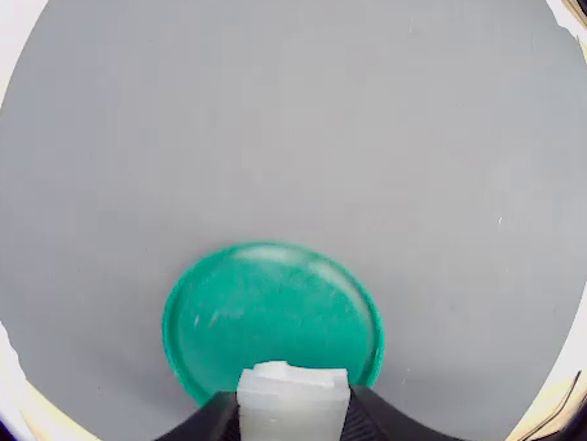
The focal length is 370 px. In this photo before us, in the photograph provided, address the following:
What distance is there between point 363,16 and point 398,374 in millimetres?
149

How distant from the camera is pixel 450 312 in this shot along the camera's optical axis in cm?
12.9

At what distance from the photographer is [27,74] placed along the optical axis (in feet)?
0.462

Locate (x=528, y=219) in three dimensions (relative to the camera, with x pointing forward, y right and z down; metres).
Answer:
(0.124, 0.103, 0.002)

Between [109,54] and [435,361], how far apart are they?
8.00 inches

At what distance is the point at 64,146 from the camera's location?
139 millimetres

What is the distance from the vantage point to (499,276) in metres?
0.126

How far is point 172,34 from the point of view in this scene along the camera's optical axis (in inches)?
5.22

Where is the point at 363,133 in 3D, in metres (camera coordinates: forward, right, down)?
(0.129, 0.026, -0.031)

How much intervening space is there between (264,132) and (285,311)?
0.213 feet

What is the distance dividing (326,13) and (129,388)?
0.642ft

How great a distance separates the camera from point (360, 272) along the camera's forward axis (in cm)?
13.1

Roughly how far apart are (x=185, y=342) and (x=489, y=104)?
6.27 inches

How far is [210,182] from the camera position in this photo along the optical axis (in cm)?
13.4

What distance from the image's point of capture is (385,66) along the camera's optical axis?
127 millimetres

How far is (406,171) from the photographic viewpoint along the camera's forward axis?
12.8 cm

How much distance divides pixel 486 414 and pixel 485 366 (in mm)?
42

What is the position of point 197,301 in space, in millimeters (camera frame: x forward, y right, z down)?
(131, -36, 31)
